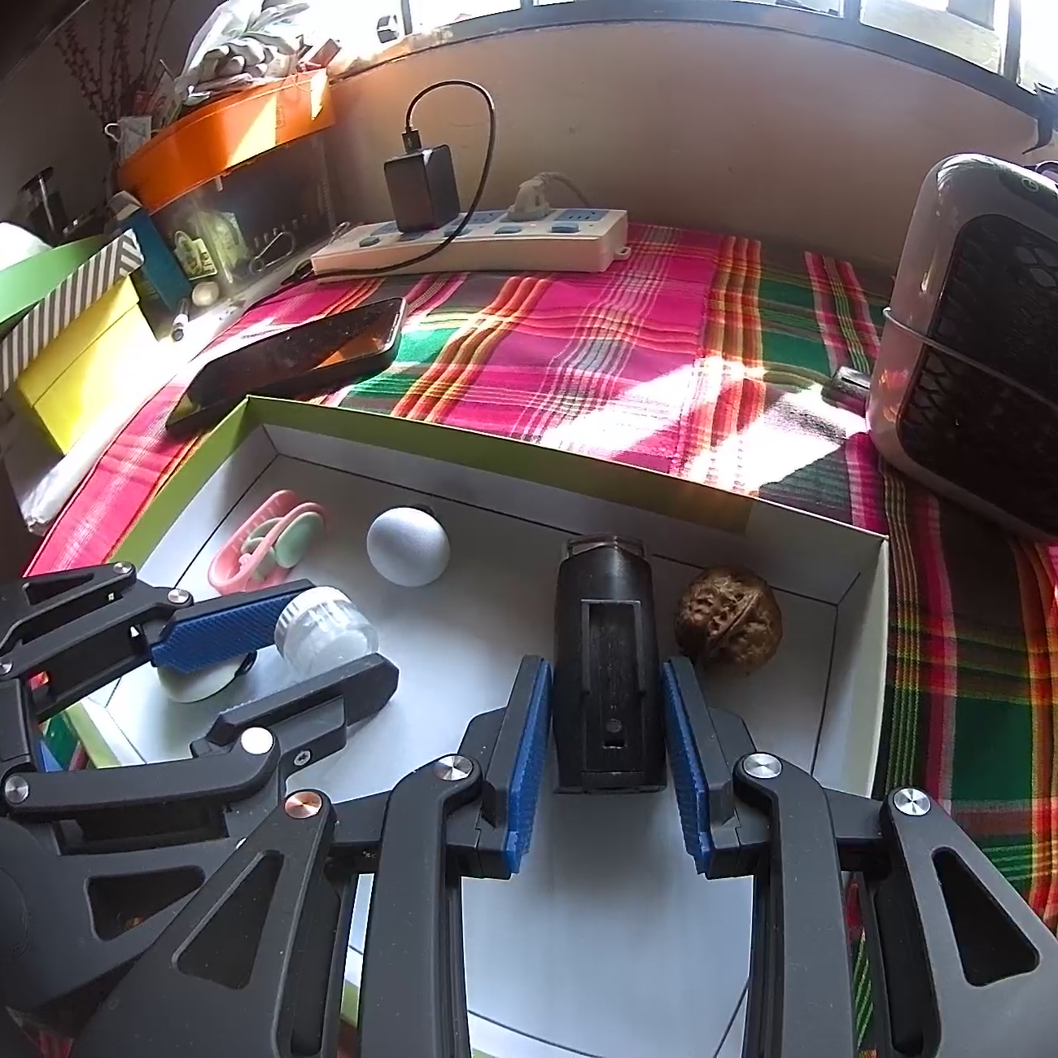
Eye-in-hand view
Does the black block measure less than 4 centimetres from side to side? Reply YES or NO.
YES
